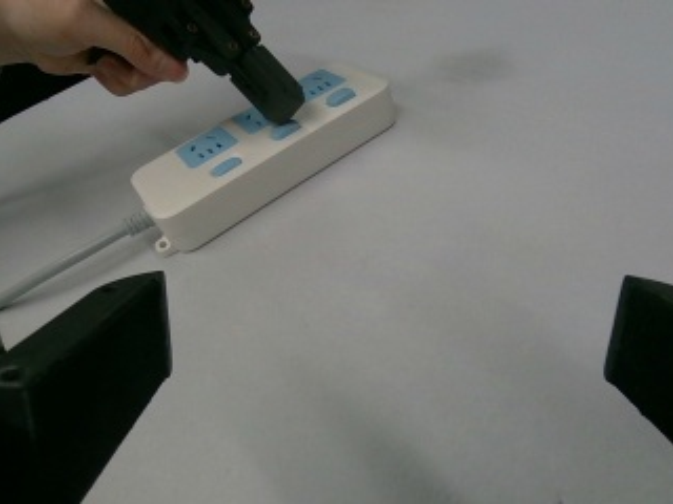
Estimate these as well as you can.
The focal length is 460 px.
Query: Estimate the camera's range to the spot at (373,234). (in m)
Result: 0.237 m
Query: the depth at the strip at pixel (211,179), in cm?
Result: 26.1 cm
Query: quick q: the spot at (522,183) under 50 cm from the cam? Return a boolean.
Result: true
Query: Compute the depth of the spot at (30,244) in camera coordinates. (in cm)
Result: 32.2 cm
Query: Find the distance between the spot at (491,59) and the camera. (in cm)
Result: 32.1 cm
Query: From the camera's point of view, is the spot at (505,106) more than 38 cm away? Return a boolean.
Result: false
